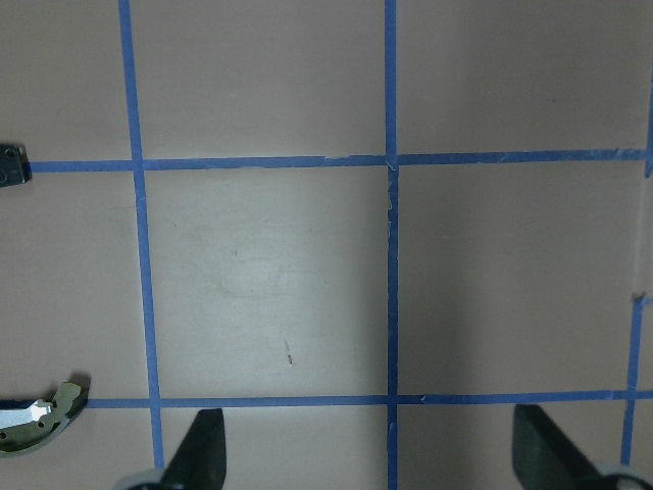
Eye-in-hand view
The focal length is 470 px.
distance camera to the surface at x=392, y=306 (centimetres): 47
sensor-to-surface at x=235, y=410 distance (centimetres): 48
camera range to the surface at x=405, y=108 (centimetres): 44
